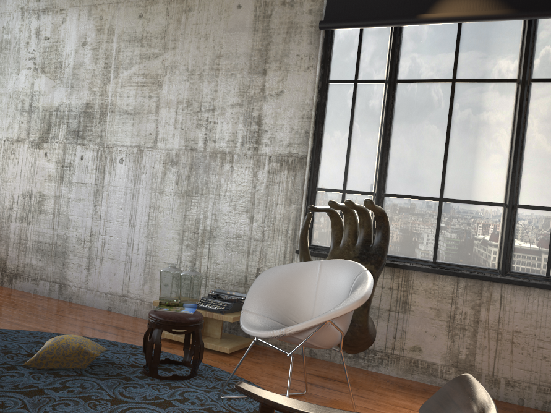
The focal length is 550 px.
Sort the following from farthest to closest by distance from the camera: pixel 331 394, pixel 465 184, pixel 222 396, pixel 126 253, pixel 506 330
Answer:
pixel 126 253
pixel 465 184
pixel 506 330
pixel 331 394
pixel 222 396

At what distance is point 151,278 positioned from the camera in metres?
5.94

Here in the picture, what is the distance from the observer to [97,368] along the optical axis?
13.5ft

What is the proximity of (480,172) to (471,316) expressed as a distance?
120 cm

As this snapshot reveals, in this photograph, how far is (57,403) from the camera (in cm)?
336

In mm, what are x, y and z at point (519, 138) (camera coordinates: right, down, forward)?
(1996, -558, 4464)

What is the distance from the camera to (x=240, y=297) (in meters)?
5.14

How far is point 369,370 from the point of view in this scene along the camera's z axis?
4832mm

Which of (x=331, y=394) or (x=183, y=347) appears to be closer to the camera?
(x=331, y=394)

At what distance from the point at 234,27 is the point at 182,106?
39.0 inches

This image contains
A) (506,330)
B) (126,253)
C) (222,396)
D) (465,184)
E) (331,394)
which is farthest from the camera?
(126,253)

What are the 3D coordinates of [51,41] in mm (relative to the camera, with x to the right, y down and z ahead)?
(-2767, -2032, 6809)

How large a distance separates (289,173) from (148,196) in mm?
1706

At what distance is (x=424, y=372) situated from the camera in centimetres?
462

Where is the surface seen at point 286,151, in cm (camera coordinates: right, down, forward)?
(11, -53, 531)

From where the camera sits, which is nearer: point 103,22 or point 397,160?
point 397,160

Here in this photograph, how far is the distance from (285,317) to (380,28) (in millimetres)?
2881

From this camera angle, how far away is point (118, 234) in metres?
6.18

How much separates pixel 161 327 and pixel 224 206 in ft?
6.00

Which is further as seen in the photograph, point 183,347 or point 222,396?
point 183,347

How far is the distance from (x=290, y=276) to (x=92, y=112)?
12.3ft

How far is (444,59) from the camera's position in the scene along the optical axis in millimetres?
4798

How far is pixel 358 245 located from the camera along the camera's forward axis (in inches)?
176
